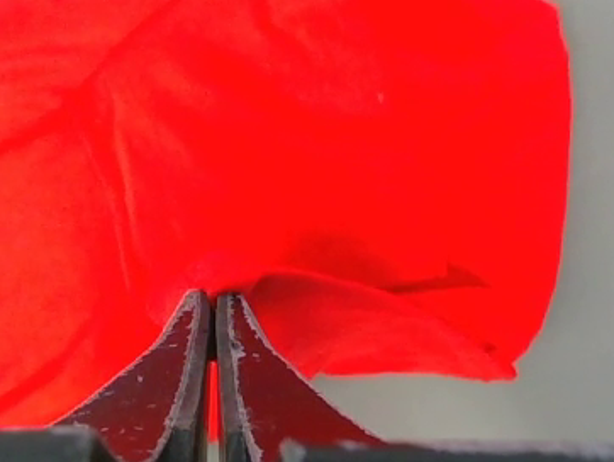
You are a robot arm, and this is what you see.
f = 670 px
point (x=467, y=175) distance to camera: 319 mm
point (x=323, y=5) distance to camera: 349 mm
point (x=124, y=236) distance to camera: 363 mm
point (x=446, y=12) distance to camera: 333 mm
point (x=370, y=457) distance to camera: 34 mm
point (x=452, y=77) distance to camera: 328 mm
